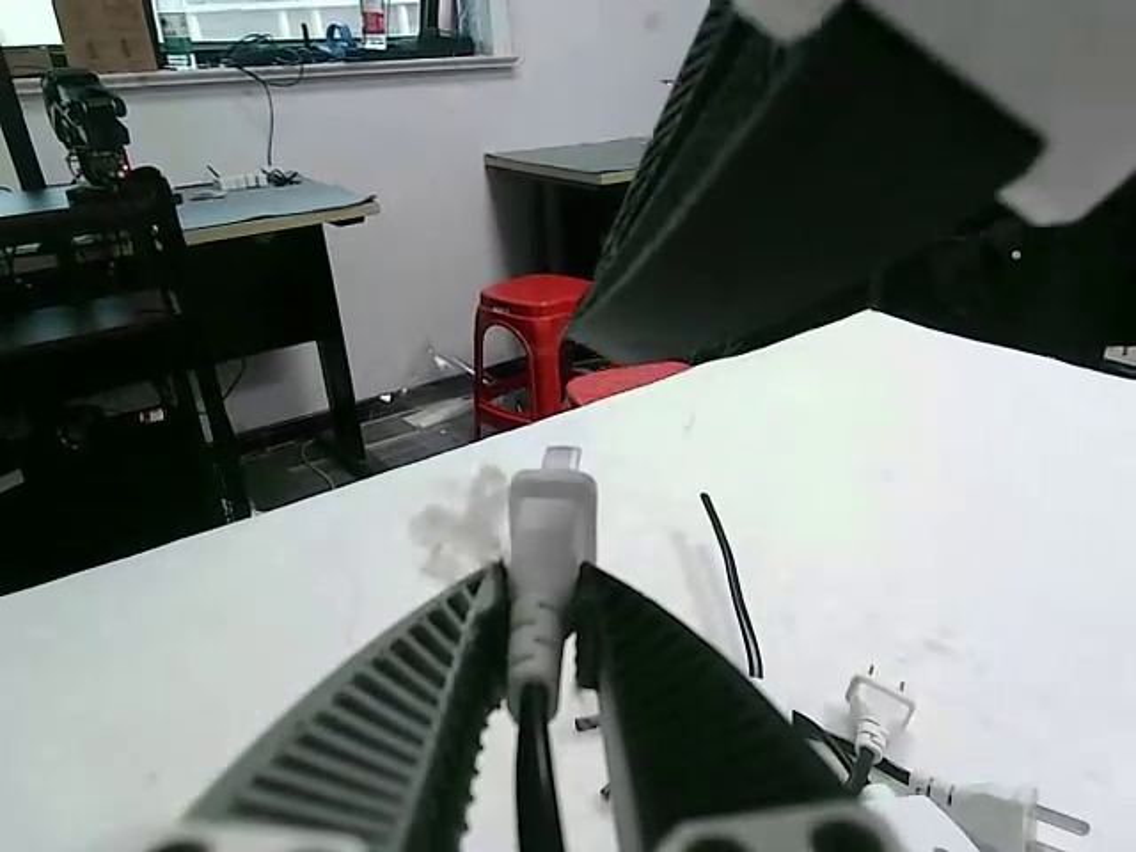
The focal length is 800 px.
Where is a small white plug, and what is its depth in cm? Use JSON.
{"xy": [881, 709], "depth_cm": 28.8}
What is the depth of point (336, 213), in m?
1.32
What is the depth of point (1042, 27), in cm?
6.3
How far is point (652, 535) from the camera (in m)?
0.43
